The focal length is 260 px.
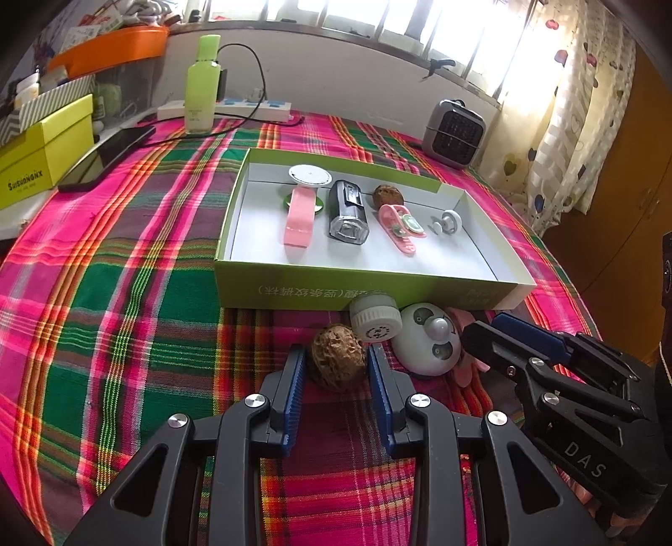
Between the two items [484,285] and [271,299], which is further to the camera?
[484,285]

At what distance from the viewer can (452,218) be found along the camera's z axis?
234mm

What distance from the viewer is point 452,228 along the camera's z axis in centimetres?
23.9

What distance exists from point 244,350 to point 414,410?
88 mm

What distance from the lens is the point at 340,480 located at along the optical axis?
92mm

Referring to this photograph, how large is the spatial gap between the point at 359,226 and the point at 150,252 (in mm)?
152

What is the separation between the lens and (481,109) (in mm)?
557

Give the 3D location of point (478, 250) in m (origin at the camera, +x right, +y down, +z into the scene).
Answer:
(0.154, -0.039, 0.248)

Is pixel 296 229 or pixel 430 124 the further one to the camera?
pixel 430 124

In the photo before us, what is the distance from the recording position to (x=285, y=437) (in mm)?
68

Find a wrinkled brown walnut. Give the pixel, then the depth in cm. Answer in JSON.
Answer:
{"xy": [337, 357], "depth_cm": 10.6}

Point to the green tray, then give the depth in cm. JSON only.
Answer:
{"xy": [294, 290], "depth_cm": 12.9}

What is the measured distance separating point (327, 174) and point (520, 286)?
0.591 ft

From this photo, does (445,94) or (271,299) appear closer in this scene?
(271,299)

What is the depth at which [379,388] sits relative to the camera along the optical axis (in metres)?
0.086

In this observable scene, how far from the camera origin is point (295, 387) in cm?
9.0

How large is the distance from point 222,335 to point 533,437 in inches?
5.84

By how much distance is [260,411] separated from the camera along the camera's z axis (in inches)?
2.87

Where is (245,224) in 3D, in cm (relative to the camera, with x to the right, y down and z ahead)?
(-6.7, -4.6, 18.0)
